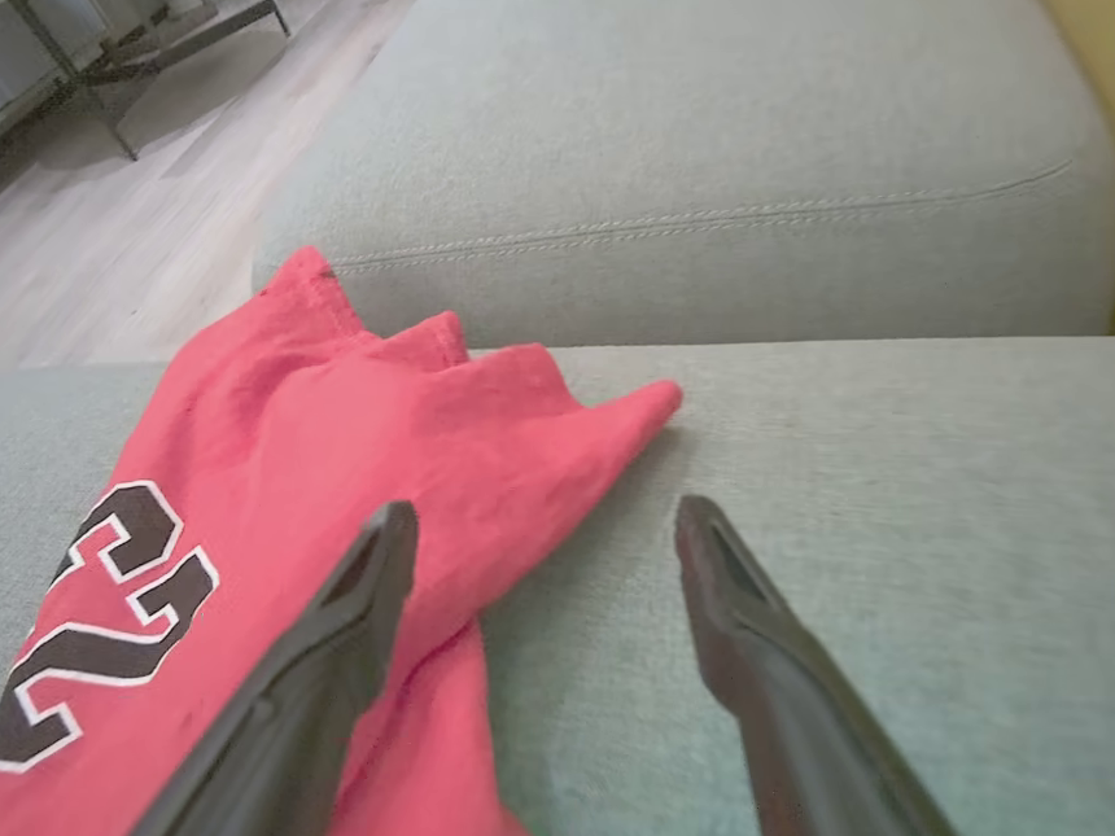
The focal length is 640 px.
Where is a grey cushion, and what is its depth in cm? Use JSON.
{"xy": [668, 145], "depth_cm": 35.9}
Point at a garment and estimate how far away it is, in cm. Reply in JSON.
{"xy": [316, 420], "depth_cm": 21.0}
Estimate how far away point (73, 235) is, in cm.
150.0
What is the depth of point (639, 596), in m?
0.17
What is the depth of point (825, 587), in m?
0.16
